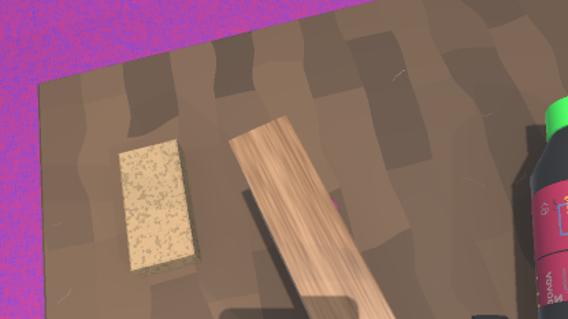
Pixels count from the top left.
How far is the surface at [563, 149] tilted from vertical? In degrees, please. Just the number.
38

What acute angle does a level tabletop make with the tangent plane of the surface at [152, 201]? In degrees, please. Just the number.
0

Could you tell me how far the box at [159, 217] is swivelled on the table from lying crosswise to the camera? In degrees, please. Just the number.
77

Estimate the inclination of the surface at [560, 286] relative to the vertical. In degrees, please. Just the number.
31

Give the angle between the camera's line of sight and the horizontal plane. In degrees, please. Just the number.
63

